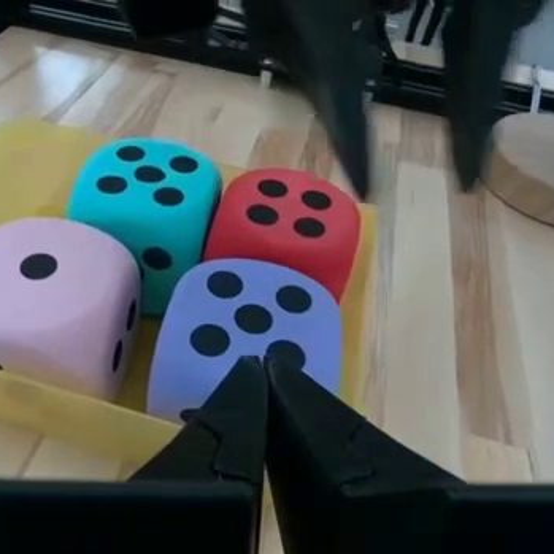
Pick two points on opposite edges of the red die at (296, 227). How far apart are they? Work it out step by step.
Actual size ≈ 7.6 cm
Endpoints: (220, 205), (355, 245)
Size in pixels = √((355 − 220)² + (245 − 205)²) = 141 px
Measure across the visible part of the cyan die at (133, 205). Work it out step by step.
Actual size ≈ 8.3 cm
Endpoints: (81, 169), (201, 253)
Size in pixels = √((201 − 81)² + (253 − 169)²) = 146 px
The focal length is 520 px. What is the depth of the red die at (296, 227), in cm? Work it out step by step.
Distance = focal length × actual size ÷ size in pixels = 520 × 7.6 ÷ 141 = 28.0 cm
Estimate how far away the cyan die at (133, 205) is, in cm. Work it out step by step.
Distance = focal length × actual size ÷ size in pixels = 520 × 8.3 ÷ 146 = 29.6 cm
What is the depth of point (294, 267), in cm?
26.4
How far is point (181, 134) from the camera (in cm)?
47.5
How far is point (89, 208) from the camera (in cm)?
27.6
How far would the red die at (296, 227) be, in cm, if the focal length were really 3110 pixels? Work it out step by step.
Distance = focal length × actual size ÷ size in pixels = 3110 × 7.6 ÷ 141 = 167.6 cm
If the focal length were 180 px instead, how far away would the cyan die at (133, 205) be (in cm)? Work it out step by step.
Distance = focal length × actual size ÷ size in pixels = 180 × 8.3 ÷ 146 = 10.2 cm
